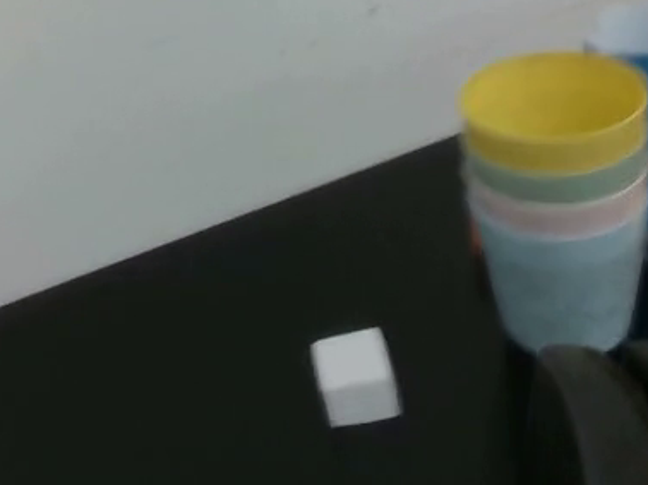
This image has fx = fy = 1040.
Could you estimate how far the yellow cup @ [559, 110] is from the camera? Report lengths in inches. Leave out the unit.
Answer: 19.1
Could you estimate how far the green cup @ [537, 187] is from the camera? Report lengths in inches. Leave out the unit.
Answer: 18.0
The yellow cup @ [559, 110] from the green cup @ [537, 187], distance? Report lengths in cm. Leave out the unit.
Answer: 4.9
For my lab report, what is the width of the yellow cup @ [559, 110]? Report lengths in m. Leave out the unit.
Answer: 0.077
